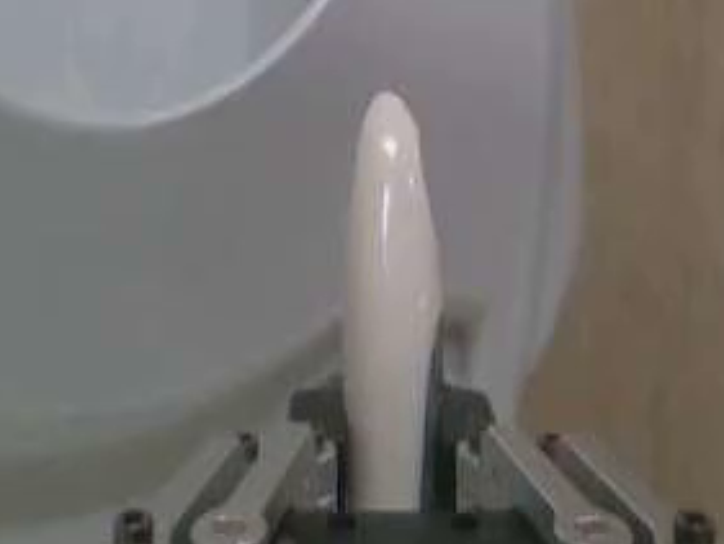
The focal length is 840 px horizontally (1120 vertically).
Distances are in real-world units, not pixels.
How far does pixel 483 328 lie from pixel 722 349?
12.66 inches

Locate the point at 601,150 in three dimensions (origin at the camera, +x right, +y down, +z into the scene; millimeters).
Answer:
(191, -74, 665)

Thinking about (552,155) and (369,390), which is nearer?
(369,390)

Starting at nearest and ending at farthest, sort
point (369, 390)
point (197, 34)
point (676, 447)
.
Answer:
point (369, 390) < point (197, 34) < point (676, 447)

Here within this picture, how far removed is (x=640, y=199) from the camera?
632 millimetres

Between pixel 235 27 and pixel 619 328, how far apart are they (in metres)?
0.414

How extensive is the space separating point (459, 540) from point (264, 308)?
14.5 cm

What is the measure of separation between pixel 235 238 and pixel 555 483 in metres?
0.140

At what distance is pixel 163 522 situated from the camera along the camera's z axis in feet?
0.432

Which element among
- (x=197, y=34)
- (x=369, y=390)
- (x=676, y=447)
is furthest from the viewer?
(x=676, y=447)

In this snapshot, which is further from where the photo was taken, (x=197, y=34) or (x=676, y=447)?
(x=676, y=447)

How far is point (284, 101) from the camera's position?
25.7 cm

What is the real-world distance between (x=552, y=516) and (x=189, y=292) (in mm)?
148

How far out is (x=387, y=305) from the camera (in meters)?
0.173

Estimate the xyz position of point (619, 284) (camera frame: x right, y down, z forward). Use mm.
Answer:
(196, 6, 643)

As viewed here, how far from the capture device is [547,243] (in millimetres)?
337

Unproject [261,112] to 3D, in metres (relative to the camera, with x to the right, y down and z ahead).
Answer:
(-0.031, -0.037, 0.253)

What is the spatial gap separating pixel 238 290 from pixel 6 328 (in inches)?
2.66

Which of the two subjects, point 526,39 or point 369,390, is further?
point 526,39

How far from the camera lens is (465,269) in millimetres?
313

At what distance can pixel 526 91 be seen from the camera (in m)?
0.320

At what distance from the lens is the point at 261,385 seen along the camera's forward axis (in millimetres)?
277

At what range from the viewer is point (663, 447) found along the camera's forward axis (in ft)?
1.982
